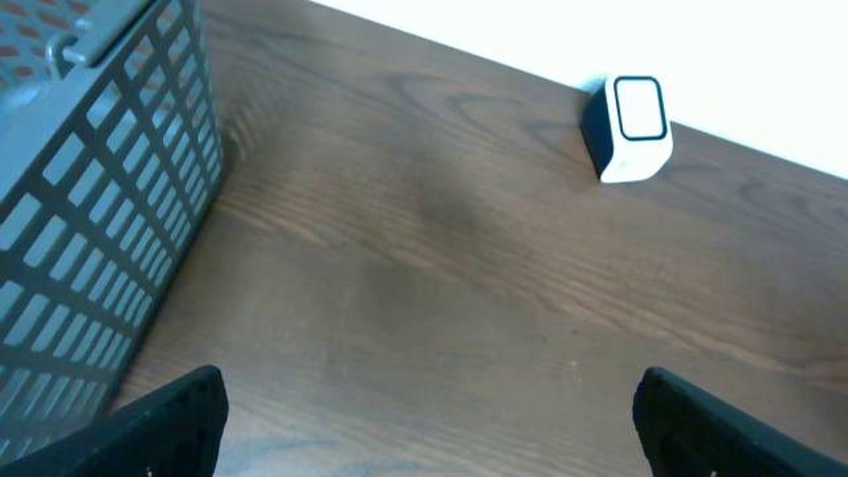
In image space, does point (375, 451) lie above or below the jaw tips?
Below
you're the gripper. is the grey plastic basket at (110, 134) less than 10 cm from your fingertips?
No
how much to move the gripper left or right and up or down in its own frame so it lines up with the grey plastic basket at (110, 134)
Left: 17.4 cm and up: 2.0 cm
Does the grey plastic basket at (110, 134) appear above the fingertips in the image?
Yes
